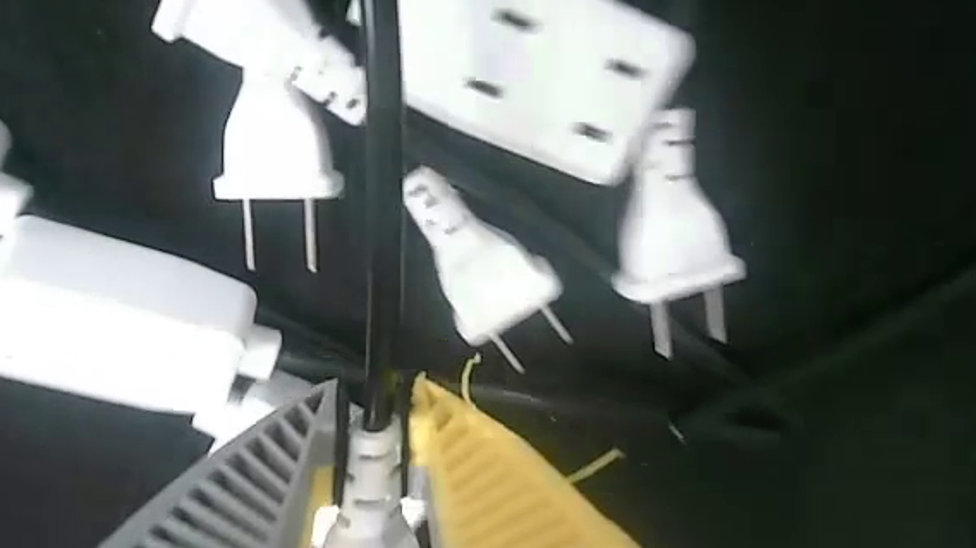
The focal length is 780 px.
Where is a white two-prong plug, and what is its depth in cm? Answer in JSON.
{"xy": [676, 249], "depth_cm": 16.5}
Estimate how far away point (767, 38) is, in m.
0.151
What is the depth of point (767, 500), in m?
0.207
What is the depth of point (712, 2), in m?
0.147
